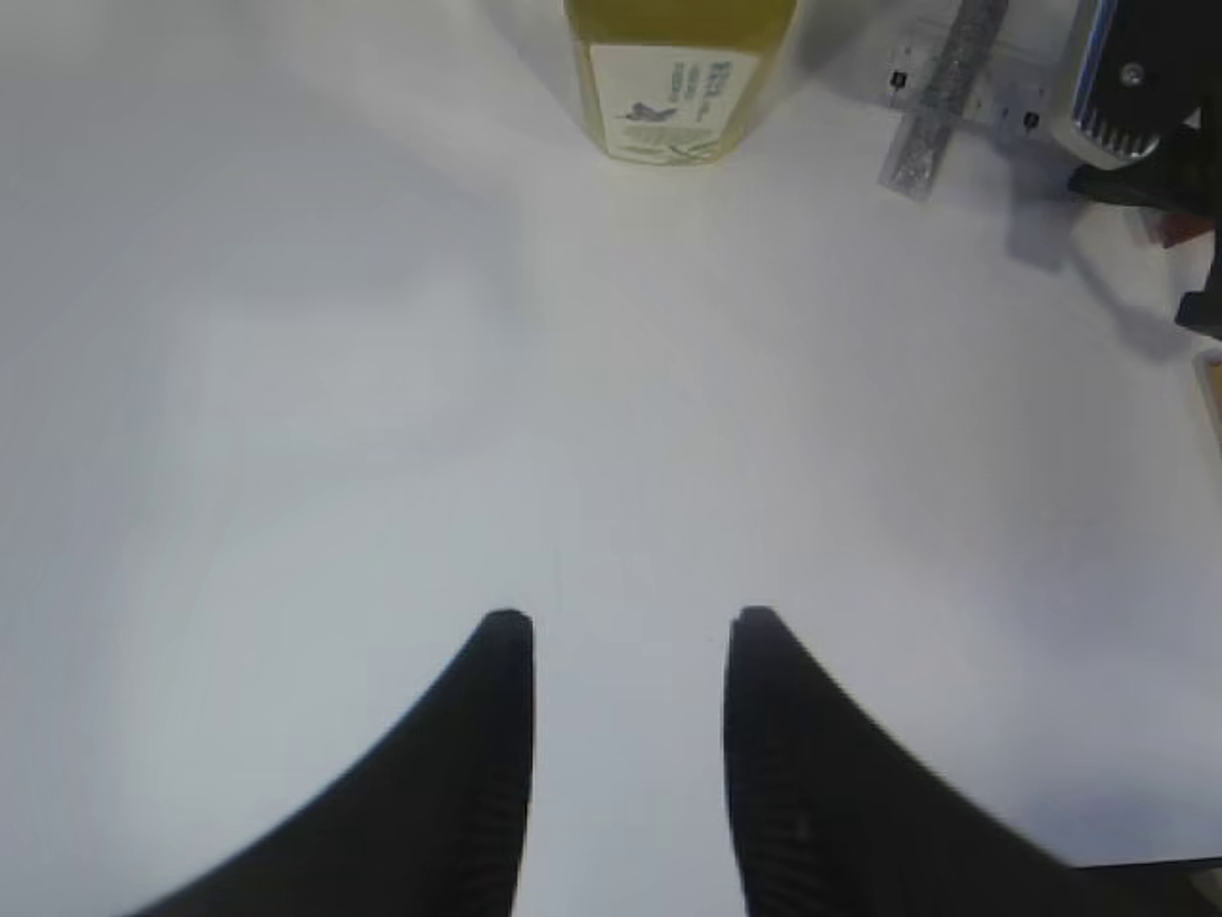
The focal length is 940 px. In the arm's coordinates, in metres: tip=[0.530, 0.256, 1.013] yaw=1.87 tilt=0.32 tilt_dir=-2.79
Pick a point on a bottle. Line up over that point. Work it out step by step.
Bottle: at (673, 67)
Spot straight below the gripper: (629, 480)
Offset right in the image ≈ 0.010 m
Offset up in the image ≈ 0.121 m
Image right, in the arm's axes = (cos(yaw), sin(yaw)) = (cos(1.87), sin(1.87)) = (-0.295, 0.956)
Image up, in the arm's axes = (-sin(yaw), cos(yaw)) = (-0.956, -0.295)
Move = offset right × image right + offset up × image up = 0.010 × (-0.295, 0.956) + 0.121 × (-0.956, -0.295) = (-0.119, -0.026) m
Goal = tip + move = (0.530, 0.256) + (-0.119, -0.026) = (0.411, 0.230) m
Distance to move = √((-0.119)² + (-0.026)²) = 0.122 m
Lined up already (within 0.02 m)? 0.122 ≥ 0.02, so no
